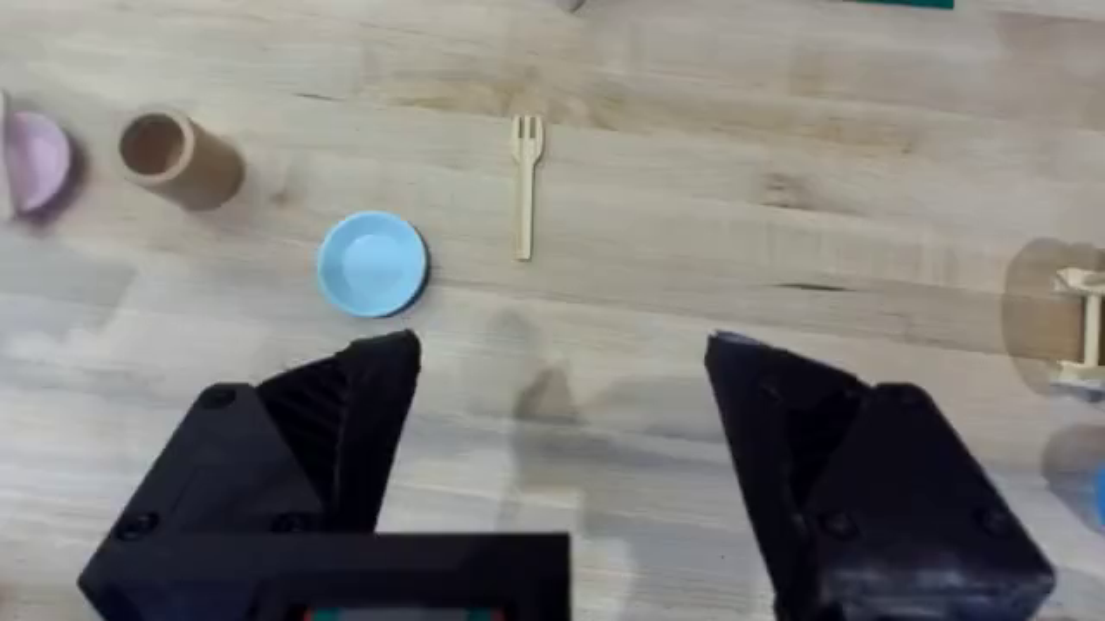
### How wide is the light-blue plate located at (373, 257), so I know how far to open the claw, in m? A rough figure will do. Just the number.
0.08

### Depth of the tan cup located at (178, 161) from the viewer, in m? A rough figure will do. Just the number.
0.42

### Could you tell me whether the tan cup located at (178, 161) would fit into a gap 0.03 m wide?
no

